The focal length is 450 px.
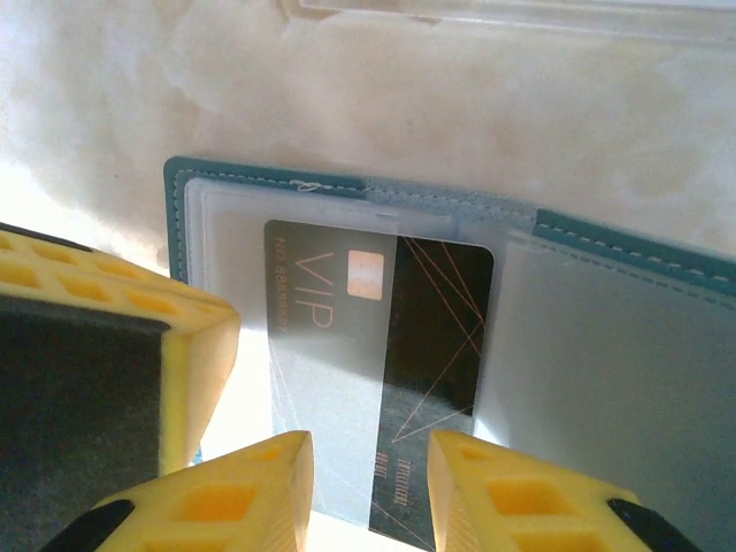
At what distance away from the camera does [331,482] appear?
0.416 feet

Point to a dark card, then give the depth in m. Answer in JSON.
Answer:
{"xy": [437, 312], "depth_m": 0.103}

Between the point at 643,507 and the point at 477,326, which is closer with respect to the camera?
the point at 643,507

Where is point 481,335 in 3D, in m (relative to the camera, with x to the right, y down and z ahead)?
(0.025, 0.012, 0.102)

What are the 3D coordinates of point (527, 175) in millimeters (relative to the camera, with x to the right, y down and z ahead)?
(34, -22, 96)

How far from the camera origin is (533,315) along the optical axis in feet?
0.323

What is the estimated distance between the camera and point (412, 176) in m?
0.104

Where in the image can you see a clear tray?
(506, 17)

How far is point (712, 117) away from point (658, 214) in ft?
0.062

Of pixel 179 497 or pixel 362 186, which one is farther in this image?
pixel 362 186

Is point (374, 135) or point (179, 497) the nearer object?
point (179, 497)

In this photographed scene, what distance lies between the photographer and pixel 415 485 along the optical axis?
119 millimetres

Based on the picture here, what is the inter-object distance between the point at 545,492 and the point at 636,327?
44 mm

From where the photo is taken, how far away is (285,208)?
0.349ft

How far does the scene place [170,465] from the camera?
8.1 centimetres

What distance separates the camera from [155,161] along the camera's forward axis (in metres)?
0.128

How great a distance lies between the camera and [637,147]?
3.45 inches

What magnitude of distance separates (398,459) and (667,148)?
9.3cm

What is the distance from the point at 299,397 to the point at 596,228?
0.273 feet
